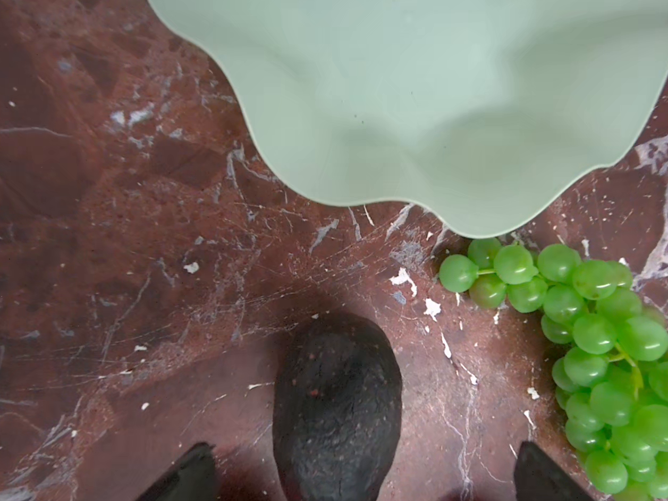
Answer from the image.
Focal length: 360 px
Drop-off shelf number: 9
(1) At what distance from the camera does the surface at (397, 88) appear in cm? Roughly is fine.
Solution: Roughly 19 centimetres
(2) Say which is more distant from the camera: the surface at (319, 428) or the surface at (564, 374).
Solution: The surface at (564, 374)
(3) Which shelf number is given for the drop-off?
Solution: Shelf 9
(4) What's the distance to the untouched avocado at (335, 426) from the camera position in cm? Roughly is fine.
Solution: Roughly 13 centimetres
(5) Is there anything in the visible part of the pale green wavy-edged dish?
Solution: No, the part of the dish in view is empty.
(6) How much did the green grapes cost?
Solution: Can't tell from the photo.
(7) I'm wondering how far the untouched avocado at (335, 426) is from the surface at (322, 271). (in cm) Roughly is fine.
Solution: Roughly 8 centimetres
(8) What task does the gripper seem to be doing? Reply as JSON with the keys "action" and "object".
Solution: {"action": "reaching to pick up", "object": "avocado"}
